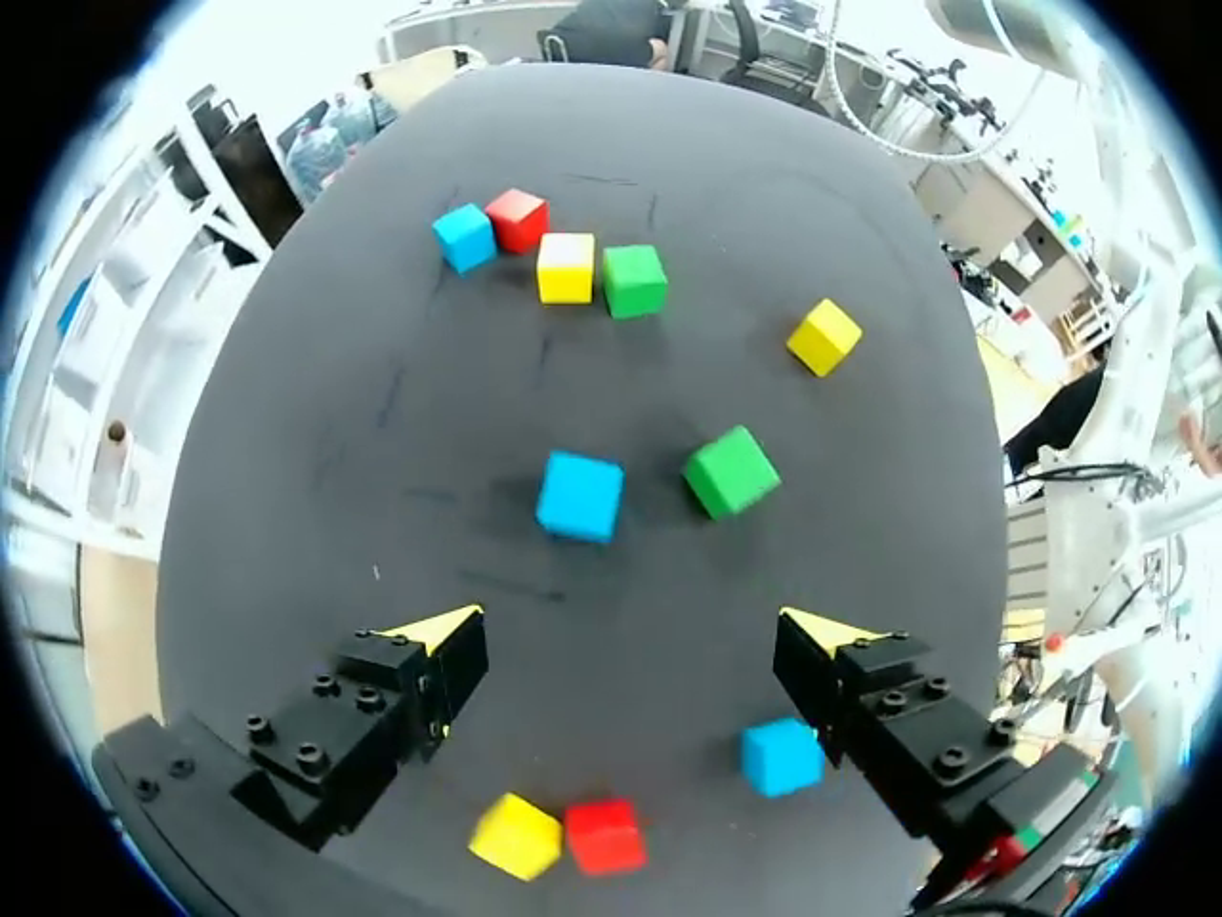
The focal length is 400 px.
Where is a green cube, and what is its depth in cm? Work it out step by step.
Location: (728, 472)
Edge pixels: (710, 444), (749, 503)
Size in the image = sqrt((749 - 710)^2 + (503 - 444)^2) = 71 px
Physical size: about 3.2 cm
Depth = focal length * physical size / size in the image = 400 * 3.2 / 71 = 18.0 cm
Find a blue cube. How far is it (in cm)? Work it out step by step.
Location: (579, 497)
Edge pixels: (571, 537), (588, 459)
Size in the image = sqrt((588 - 571)^2 + (537 - 459)^2) = 80 px
Physical size: about 3.4 cm
Depth = focal length * physical size / size in the image = 400 * 3.4 / 80 = 17.0 cm
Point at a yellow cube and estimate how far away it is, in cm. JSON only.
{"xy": [825, 335], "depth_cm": 20.4}
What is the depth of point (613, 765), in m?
0.159
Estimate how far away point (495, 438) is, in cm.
19.9
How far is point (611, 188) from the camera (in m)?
0.263
